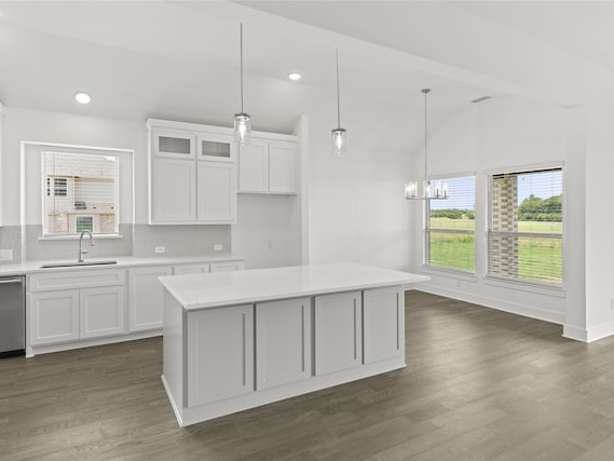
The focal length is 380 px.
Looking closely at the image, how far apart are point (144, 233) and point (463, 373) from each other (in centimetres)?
388

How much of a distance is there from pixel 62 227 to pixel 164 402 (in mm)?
2852

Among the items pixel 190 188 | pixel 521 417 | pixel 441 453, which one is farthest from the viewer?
pixel 190 188

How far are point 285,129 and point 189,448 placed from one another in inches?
167

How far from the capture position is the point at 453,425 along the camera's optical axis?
7.99 ft

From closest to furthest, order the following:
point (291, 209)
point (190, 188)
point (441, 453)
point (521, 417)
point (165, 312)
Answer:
point (441, 453)
point (521, 417)
point (165, 312)
point (190, 188)
point (291, 209)

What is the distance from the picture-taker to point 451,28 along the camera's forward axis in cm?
289

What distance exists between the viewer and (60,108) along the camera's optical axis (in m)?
4.25

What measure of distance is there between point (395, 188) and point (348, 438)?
5140 mm

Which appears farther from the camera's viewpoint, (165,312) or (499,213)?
(499,213)

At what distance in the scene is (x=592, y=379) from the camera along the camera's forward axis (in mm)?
3121

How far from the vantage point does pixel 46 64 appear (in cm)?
371

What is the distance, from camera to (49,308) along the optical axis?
149 inches

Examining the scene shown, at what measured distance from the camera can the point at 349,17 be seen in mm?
2483

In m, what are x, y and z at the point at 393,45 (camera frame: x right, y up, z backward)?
(0.61, 1.31, -2.71)

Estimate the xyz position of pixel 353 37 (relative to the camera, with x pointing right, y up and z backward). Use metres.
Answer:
(0.31, 1.30, -2.56)

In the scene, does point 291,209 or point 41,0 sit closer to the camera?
point 41,0

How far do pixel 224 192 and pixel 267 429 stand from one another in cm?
315

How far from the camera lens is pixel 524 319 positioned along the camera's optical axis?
501 cm

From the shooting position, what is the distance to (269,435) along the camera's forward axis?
7.69 feet

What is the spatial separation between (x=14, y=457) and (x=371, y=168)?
225 inches

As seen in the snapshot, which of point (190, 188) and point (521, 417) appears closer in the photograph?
point (521, 417)

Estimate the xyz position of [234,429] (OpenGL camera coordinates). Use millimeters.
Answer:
(-461, -1264, -2424)
